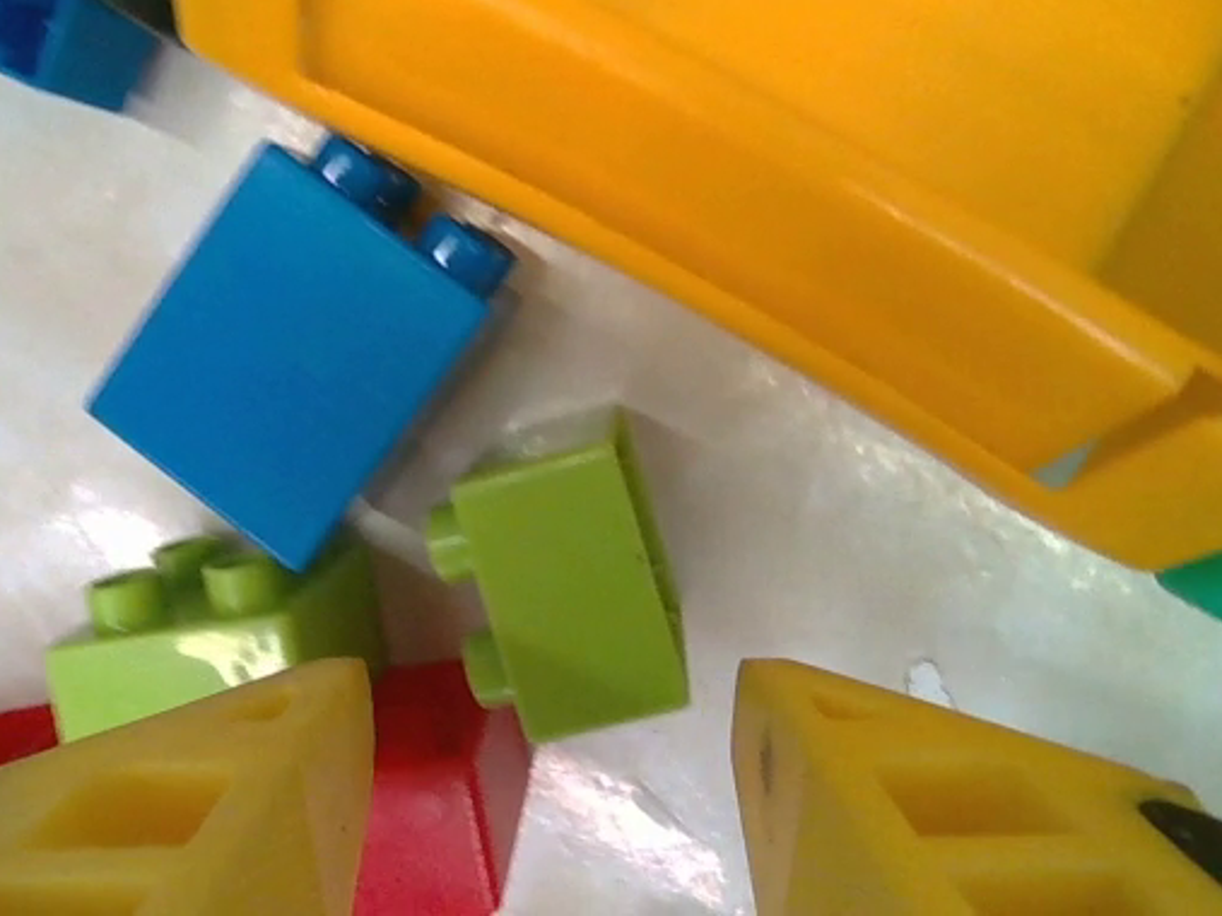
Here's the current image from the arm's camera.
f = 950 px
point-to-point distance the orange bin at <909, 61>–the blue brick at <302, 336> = 85 mm
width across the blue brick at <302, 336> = 32 mm
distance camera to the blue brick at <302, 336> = 107 mm
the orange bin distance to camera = 124 mm
